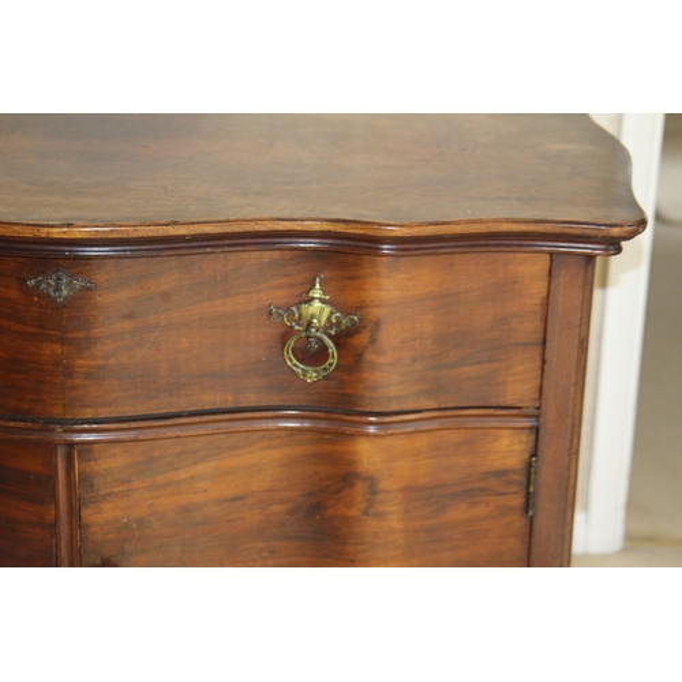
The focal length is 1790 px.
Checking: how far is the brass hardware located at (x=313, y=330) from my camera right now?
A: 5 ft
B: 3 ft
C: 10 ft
A
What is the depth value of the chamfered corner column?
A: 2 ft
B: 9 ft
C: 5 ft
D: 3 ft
C
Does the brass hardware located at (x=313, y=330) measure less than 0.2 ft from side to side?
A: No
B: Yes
A
